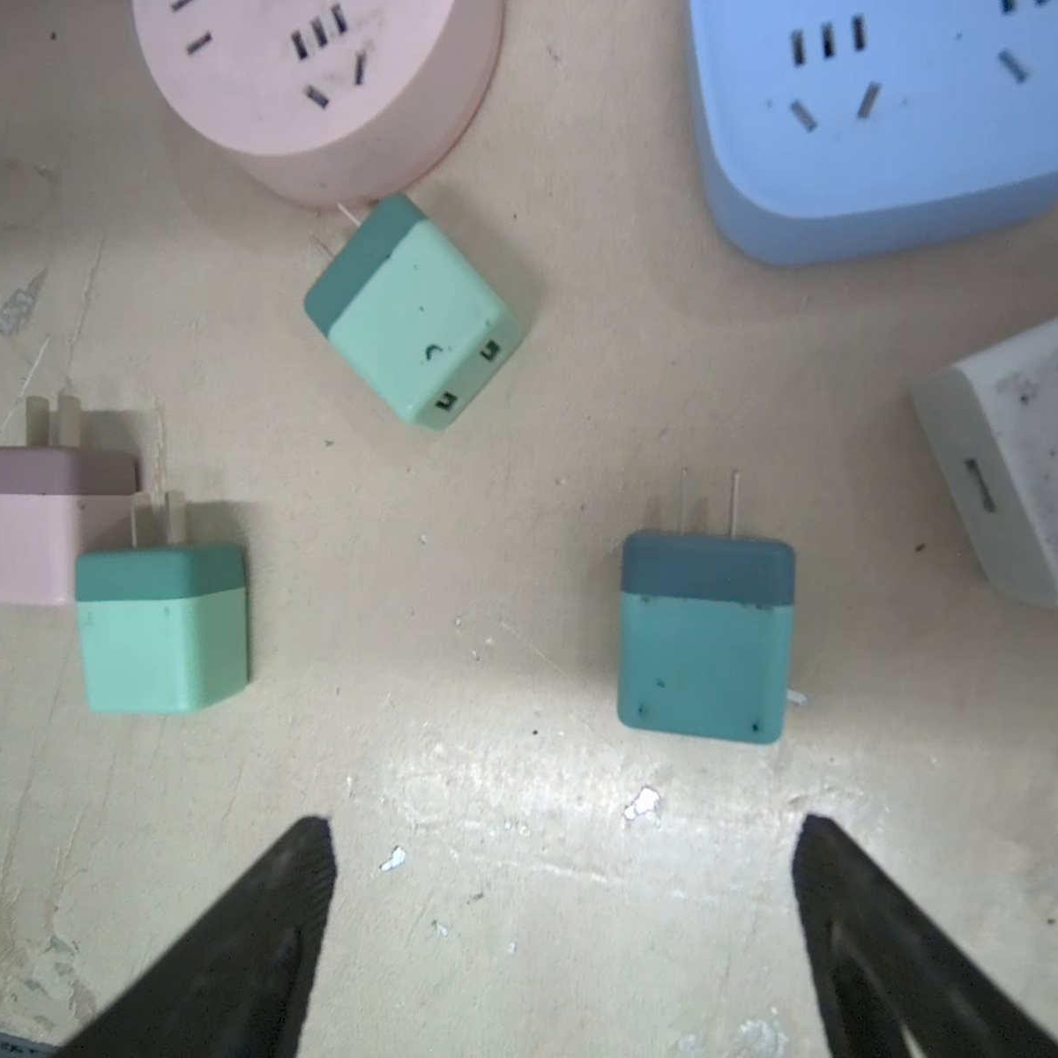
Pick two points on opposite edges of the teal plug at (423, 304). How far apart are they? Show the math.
Physical size ≈ 4.0 cm
Edge pixels: (354, 370), (468, 262)
Size in pixels = sqrt((468 - 354)^2 + (370 - 262)^2) = 157 px
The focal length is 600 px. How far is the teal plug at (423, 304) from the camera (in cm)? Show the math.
Depth = focal length * physical size / size in pixels = 600 * 4.0 / 157 = 15.3 cm
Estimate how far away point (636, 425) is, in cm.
17.1
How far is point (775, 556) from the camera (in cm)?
14.0
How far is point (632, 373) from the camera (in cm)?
17.1
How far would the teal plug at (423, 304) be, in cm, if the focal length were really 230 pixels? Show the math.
Depth = focal length * physical size / size in pixels = 230 * 4.0 / 157 = 5.9 cm
